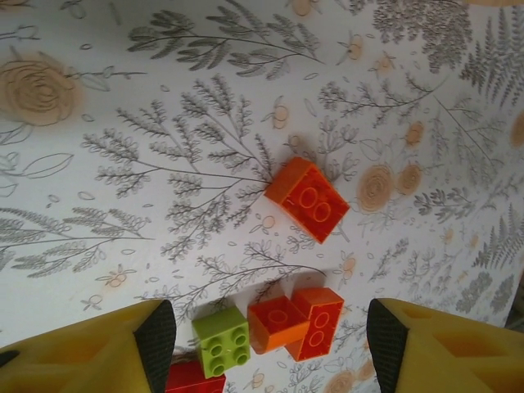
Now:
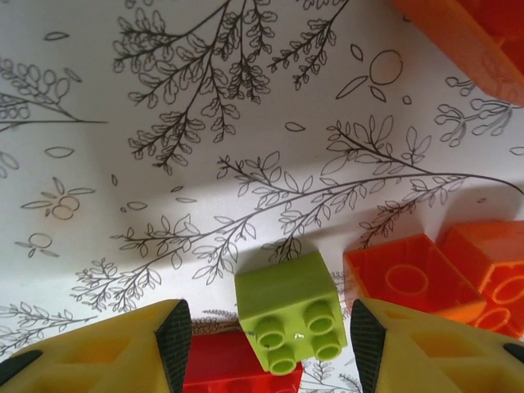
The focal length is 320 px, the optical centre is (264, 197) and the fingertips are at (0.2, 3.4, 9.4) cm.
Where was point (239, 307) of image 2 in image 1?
[198, 335]
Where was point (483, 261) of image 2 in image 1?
[309, 305]
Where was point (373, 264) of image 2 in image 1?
[262, 310]
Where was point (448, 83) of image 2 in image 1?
[291, 228]
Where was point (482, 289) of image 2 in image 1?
[309, 318]
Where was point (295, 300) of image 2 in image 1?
[228, 327]
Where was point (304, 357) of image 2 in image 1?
[229, 365]
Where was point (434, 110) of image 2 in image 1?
[286, 238]
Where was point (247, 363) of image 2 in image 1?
[195, 377]
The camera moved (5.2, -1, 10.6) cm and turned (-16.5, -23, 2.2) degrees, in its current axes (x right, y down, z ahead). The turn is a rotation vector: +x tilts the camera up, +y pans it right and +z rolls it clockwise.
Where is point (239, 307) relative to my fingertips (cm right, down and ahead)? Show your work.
Same point in image 1: (198, 335)
Lens distortion: small
With the camera's turn undone = (198, 335) rotated by (16.5, 23, -2.2) degrees = (332, 234)
Parallax in x = 332 - 239 = 93 px
Pixels from centre = 332 - 264 = 68 px
Depth = (focal length * move right - pixels from centre * move ahead) / parallax = (320 * 5.2 - 68 * 10.6) / 93 = (1664 - 720.8) / 93 = 943.2 / 93 = 10.1 cm
Right of the camera = (x - centre x) * depth / focal length = (239 - 264) * 10.1 / 320 = -0.8 cm
Down from the camera = (y - centre y) * depth / focal length = (307 - 197) * 10.1 / 320 = 3.5 cm
From the fingertips = (right, down, depth) - fingertips = (-0.8, 3.5, 10.1) - (0.2, 3.4, 9.4) = (-1.0, 0.1, 0.7) cm
Would the fingertips close on that exact spot? maybe
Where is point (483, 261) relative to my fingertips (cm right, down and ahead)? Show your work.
Same point in image 1: (309, 305)
Lens distortion: small
With the camera's turn undone = (309, 305) rotated by (16.5, 23, -2.2) degrees = (453, 212)
Parallax in y = 212 - 261 = -49 px
Pixels from centre = 212 - 197 = 15 px
Depth = (focal length * move down - pixels from centre * move ahead) / parallax = (320 * (-1) - 15 * 10.6) / (-49) = (-320 - 159) / (-49) = -479 / (-49) = 9.8 cm
Right of the camera = (x - centre x) * depth / focal length = (483 - 264) * 9.8 / 320 = 6.7 cm
Down from the camera = (y - centre y) * depth / focal length = (261 - 197) * 9.8 / 320 = 2.0 cm
From the fingertips = (right, down, depth) - fingertips = (6.7, 2.0, 9.8) - (0.2, 3.4, 9.4) = (6.5, -1.4, 0.4) cm
Would the fingertips close on that exact spot? no
